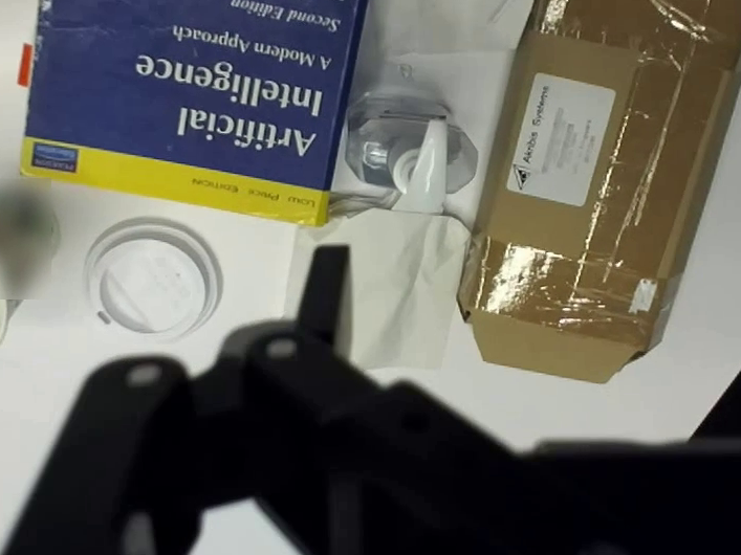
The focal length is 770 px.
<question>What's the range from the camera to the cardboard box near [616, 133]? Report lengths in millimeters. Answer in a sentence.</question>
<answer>Seen from the camera, the cardboard box near [616, 133] lies at a depth of 484 millimeters.</answer>
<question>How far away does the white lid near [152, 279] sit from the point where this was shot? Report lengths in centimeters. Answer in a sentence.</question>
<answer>In this image, the depth of the white lid near [152, 279] is roughly 51.8 centimeters.</answer>
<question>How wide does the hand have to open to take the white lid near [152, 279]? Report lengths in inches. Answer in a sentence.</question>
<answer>The breadth of the white lid near [152, 279] is about 3.6 inches.</answer>
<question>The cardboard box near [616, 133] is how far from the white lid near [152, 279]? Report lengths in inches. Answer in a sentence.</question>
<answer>From the white lid near [152, 279] to the cardboard box near [616, 133] it is 12.6 inches.</answer>
